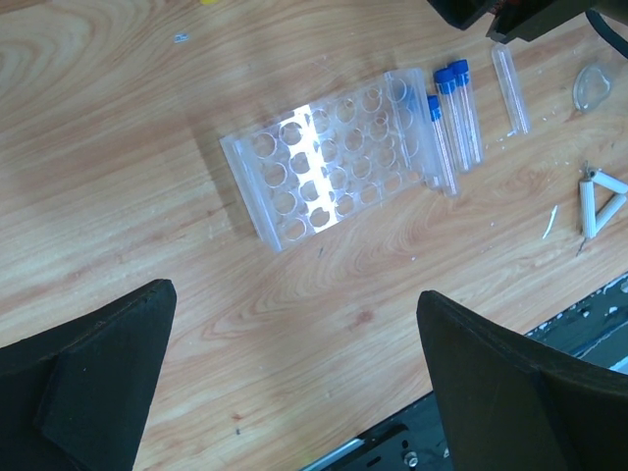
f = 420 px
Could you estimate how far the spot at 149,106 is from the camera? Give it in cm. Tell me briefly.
Roughly 24.9 centimeters.
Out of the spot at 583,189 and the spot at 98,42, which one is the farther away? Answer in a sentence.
The spot at 583,189 lies farther out.
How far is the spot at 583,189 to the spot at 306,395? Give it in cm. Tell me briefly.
Straight line: 32.1 centimeters.
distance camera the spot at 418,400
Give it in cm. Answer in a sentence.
It's 41.2 centimeters away.
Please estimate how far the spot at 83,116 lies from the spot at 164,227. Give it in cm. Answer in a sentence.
I'd say 8.0 centimeters.
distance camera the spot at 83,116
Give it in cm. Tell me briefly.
Estimated at 23.7 centimeters.
